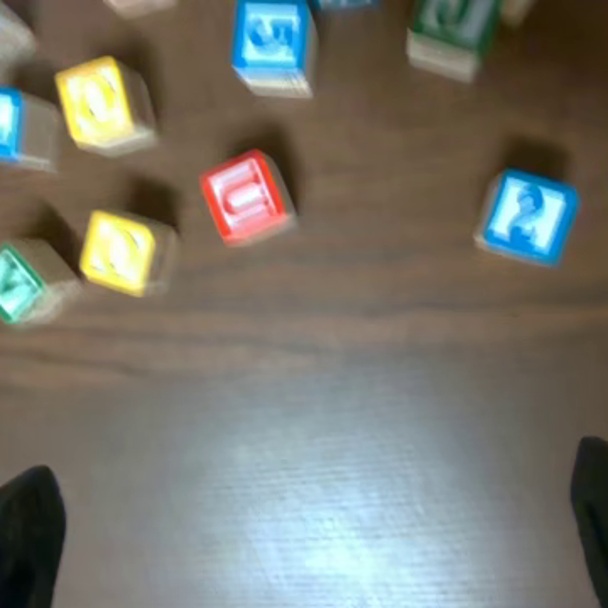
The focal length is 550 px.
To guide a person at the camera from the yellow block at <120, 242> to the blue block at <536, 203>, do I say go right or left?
right

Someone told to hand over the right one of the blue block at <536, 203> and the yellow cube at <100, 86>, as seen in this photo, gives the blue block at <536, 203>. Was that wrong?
no

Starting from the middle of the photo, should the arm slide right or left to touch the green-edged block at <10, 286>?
left

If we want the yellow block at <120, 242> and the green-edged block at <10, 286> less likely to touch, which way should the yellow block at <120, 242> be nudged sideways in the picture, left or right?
right

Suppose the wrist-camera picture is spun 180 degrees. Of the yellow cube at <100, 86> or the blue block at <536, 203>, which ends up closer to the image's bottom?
the yellow cube

